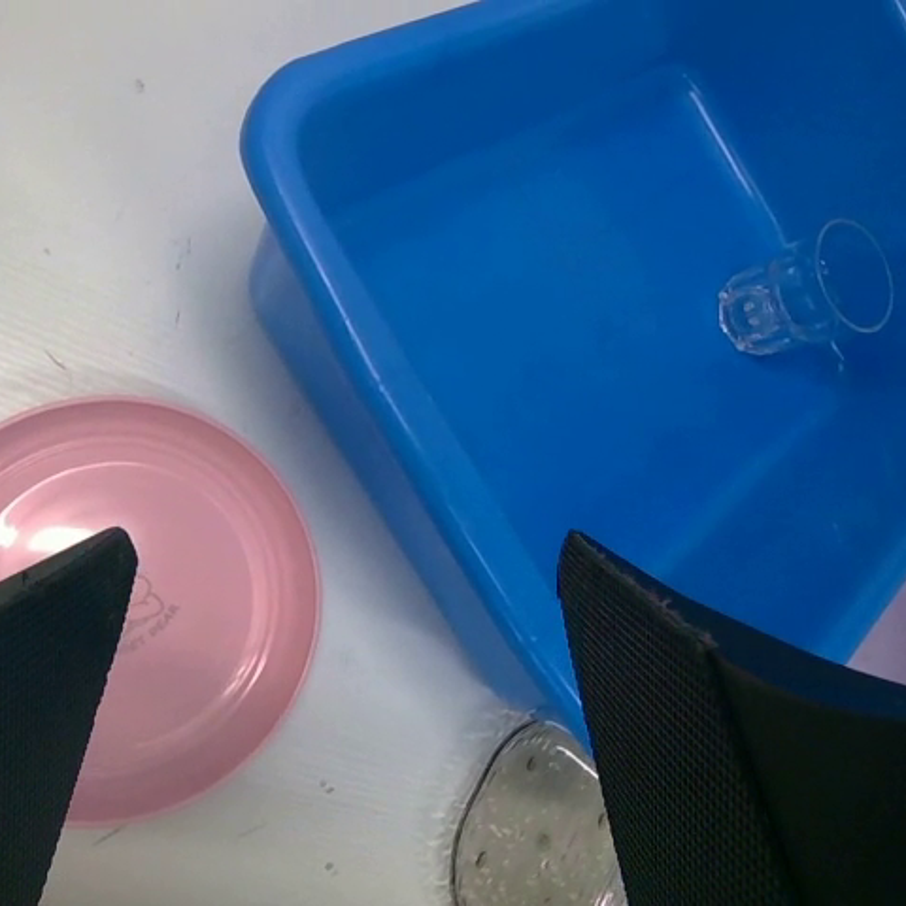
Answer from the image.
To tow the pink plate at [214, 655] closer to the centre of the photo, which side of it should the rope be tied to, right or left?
right
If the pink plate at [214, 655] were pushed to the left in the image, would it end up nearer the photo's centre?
no
